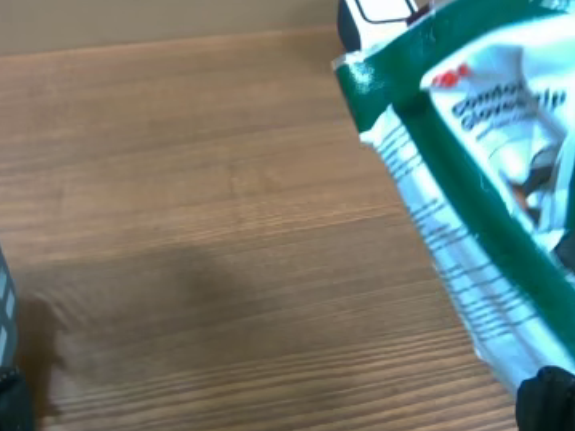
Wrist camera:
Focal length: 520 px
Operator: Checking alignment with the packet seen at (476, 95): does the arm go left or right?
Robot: right
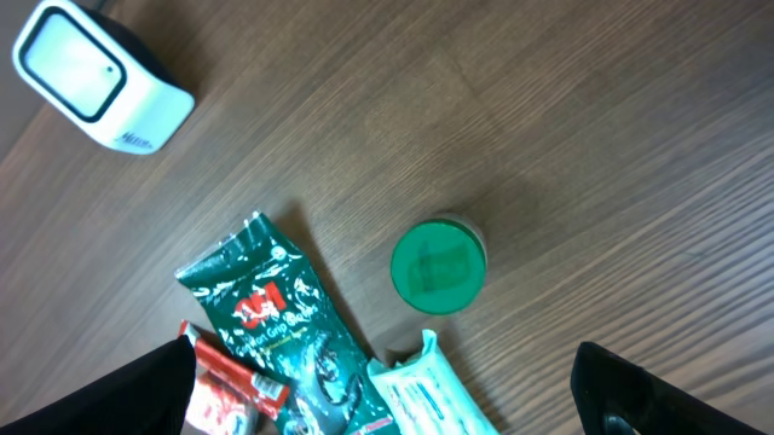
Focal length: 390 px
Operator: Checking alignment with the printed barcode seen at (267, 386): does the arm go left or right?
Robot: left
